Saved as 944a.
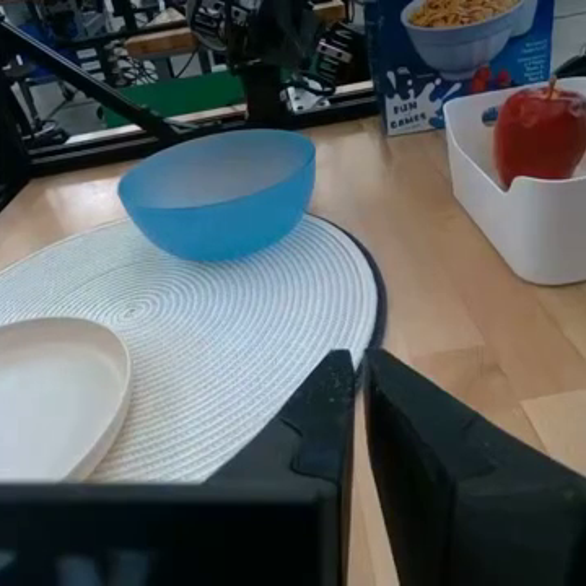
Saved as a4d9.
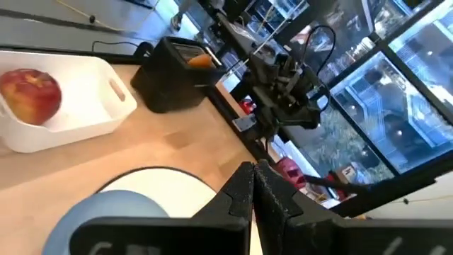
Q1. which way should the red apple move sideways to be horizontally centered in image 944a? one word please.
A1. left

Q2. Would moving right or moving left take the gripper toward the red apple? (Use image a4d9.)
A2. left

